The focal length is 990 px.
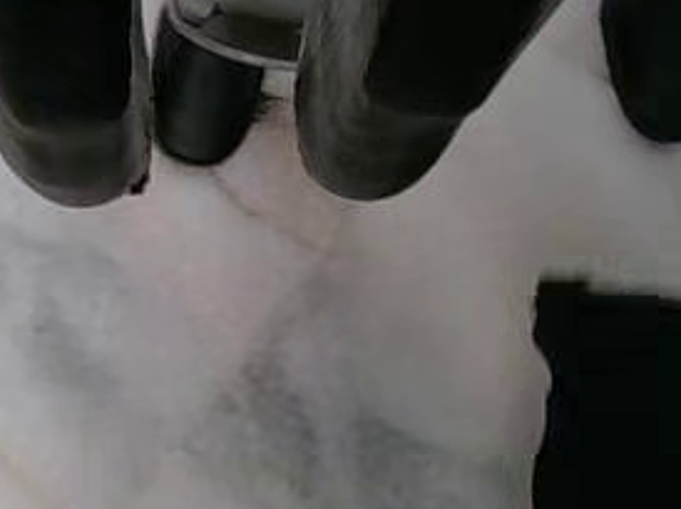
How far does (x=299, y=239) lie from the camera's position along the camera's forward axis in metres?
0.61

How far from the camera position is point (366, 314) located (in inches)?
24.13

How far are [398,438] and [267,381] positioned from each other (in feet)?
0.29

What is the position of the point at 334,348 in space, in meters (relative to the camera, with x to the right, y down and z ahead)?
(-0.005, 0.058, 0.608)

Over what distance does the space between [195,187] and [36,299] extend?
117 millimetres

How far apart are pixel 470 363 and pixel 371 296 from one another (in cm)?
7.4

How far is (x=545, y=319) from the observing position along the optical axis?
2.088 feet

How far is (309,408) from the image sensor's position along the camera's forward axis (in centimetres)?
60.4

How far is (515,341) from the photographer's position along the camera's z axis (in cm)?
63.2

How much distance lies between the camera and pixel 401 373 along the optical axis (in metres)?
0.62

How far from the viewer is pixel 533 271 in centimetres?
63.4

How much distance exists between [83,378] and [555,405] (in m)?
0.29

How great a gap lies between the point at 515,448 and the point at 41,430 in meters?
0.29

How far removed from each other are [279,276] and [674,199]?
0.25 meters

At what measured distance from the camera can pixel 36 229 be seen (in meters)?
0.57

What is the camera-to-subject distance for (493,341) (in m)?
0.63

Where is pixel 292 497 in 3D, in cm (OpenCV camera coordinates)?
(-3.0, 14.9, 60.1)

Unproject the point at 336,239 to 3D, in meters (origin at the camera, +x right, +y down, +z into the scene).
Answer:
(-0.004, -0.009, 0.610)
